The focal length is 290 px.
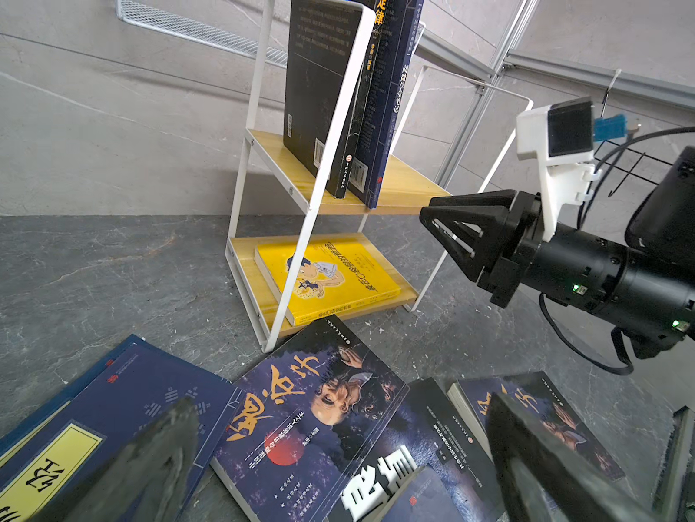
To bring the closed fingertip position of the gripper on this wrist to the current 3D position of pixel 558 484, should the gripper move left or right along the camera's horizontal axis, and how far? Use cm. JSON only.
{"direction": "right", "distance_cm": 4.9}

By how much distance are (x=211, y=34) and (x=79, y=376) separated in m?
0.450

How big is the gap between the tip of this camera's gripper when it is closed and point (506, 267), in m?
0.195

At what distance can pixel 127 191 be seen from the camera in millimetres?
494

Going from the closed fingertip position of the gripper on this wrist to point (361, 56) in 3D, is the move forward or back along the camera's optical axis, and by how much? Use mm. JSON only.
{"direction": "forward", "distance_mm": 116}

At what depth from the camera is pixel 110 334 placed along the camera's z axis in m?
0.335

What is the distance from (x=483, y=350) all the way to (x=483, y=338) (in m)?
0.034

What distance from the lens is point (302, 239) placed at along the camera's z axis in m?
0.294

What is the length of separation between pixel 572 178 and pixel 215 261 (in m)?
0.473

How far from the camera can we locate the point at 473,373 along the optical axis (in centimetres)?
48.9

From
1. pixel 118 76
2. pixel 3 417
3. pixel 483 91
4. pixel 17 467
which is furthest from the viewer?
pixel 483 91

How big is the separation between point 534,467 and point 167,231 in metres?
0.567

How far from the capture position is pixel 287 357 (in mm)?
360

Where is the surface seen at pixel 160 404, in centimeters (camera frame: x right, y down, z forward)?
(-17.6, 12.5, 27.5)

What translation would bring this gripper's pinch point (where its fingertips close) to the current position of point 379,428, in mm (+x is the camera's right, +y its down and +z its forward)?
(36, 123, 227)

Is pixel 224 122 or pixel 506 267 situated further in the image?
pixel 224 122

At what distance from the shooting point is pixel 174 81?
445mm

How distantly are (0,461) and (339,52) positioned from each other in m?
0.418

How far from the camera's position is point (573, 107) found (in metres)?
0.189

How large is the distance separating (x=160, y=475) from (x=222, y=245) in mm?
479

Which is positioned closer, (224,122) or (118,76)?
(118,76)

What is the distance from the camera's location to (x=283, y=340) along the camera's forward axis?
0.395 metres

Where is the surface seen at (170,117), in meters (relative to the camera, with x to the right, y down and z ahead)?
(-0.295, -0.223, 0.470)

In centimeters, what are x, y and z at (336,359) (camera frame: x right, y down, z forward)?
(-1.5, 11.7, 37.8)

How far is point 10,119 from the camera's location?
372 millimetres

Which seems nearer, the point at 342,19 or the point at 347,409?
the point at 342,19

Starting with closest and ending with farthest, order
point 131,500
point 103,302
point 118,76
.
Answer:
point 131,500
point 103,302
point 118,76
